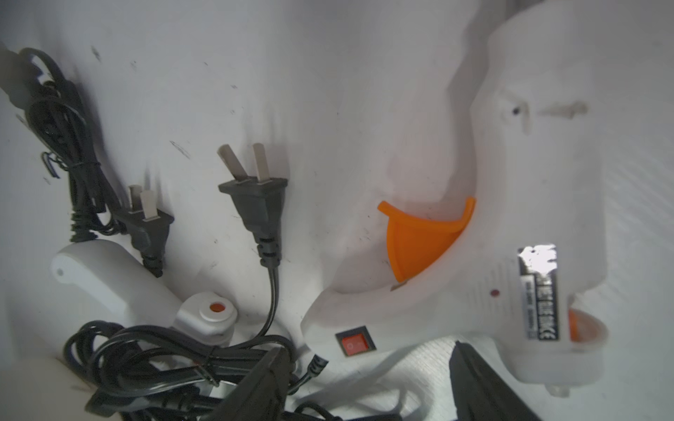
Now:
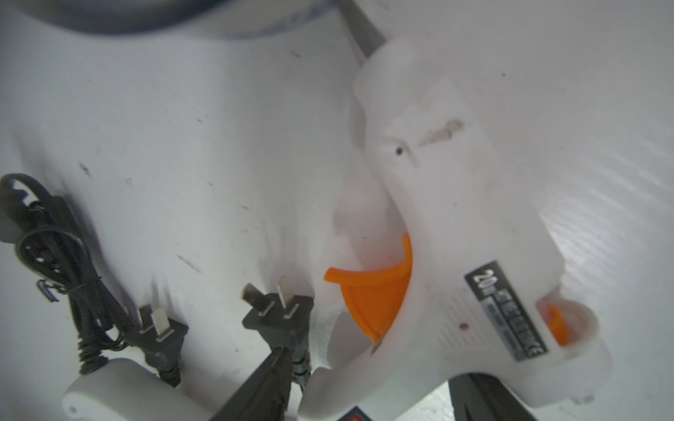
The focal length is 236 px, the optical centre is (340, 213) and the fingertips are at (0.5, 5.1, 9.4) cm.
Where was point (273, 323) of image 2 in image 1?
[245, 186]
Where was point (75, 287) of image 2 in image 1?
[76, 164]
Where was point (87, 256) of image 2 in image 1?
[89, 138]
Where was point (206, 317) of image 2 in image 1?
[190, 207]
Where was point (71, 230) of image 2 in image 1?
[78, 109]
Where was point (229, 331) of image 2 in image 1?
[210, 222]
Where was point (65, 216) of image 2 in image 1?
[74, 99]
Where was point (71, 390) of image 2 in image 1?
[60, 252]
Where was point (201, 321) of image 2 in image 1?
[186, 212]
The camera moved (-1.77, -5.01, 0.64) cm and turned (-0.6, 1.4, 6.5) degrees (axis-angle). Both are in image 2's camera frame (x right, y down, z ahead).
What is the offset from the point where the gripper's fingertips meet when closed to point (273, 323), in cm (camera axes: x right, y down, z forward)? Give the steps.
Match in image 1: (245, 186)
Lens distortion: small
With the camera's turn undone = (245, 186) rotated by (0.6, -1.4, -6.5) degrees = (236, 195)
Shift in y = 195 - 323 = -128 px
Pixels from centre = 195 - 213 = -18 px
Depth = (focal length * move down - pixels from centre * move ahead) / shift = (236 * (-5.01) - (-18) * 0.64) / (-128) = (-1182.36 - (-11.52)) / (-128) = -1170.84 / (-128) = 9.1 cm
Right of the camera ≈ -2.6 cm
Down from the camera ≈ 4.0 cm
Offset = (right, down, depth) - fingertips = (-2.6, 4.0, 9.1) - (0.5, 5.1, 9.4) = (-3.1, -1.1, -0.3) cm
Would the fingertips close on that exact spot? maybe
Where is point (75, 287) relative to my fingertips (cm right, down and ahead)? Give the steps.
Match in image 1: (76, 164)
Lens distortion: small, but non-square pixels can throw off triangulation
Depth by eye ≈ 12.8 cm
Right of the camera ≈ -14.4 cm
Down from the camera ≈ 3.7 cm
Offset = (right, down, depth) - fingertips = (-14.4, 3.7, 12.8) - (0.5, 5.1, 9.4) = (-14.9, -1.4, 3.4) cm
Would the fingertips close on that exact spot? no
